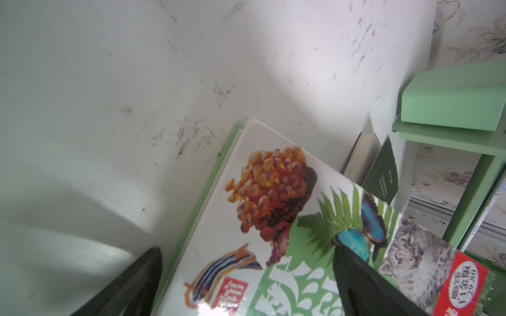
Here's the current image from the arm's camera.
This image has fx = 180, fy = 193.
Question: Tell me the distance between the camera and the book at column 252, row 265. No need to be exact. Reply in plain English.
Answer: Roughly 9 cm.

